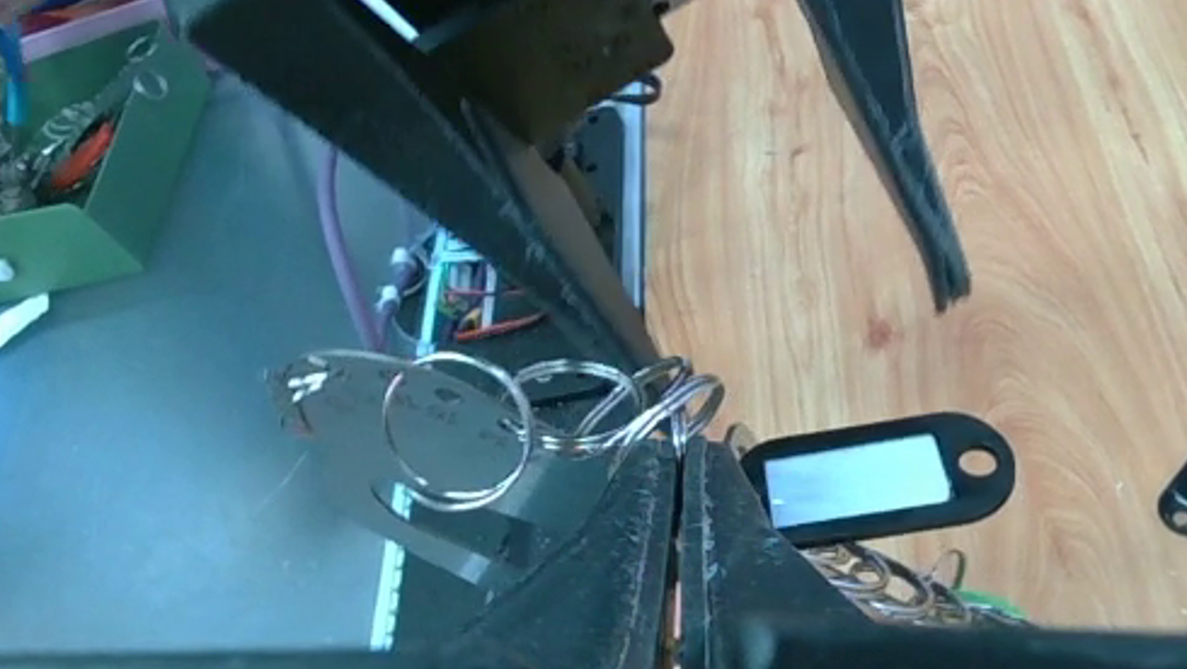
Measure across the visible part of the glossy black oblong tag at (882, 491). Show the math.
Real size ≈ 1.9 cm
Endpoints: (872, 425), (889, 533)
Size in pixels = √((889 - 872)² + (533 - 425)²) = 109 px
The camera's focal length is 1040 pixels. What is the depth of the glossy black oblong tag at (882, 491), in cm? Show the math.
Distance from the camera = focal length · real size / size in pixels = 1040 · 1.9 / 109 = 18.1 cm
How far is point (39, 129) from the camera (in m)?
0.799
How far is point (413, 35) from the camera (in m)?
0.194
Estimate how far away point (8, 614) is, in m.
0.565
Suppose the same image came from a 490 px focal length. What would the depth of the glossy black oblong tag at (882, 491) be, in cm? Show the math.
Distance from the camera = focal length · real size / size in pixels = 490 · 1.9 / 109 = 8.5 cm
